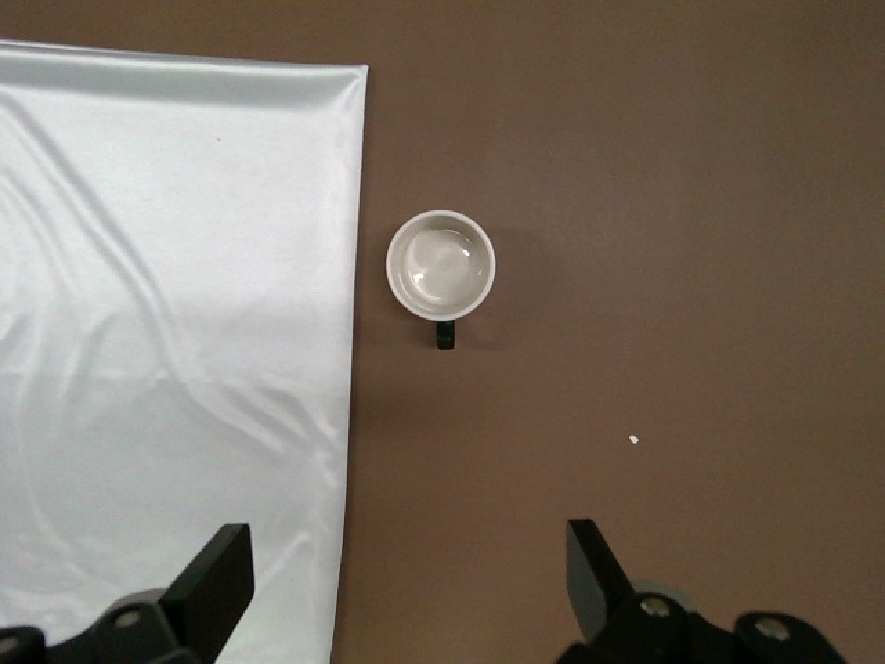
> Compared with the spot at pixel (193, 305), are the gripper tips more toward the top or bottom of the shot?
bottom
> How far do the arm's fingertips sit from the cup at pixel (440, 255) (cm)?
40 cm
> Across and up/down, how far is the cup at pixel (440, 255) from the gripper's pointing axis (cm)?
right 1 cm and up 9 cm
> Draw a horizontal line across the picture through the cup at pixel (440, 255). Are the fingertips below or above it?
below
